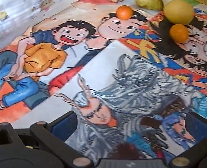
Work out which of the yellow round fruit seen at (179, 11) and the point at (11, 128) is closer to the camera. The point at (11, 128)
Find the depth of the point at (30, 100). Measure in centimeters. 20.9 centimeters
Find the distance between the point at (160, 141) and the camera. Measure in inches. 6.7 inches
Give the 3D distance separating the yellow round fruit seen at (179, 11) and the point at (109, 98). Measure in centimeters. 22.2 centimeters
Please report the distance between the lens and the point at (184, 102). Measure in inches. 7.9 inches
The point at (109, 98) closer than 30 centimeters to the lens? Yep
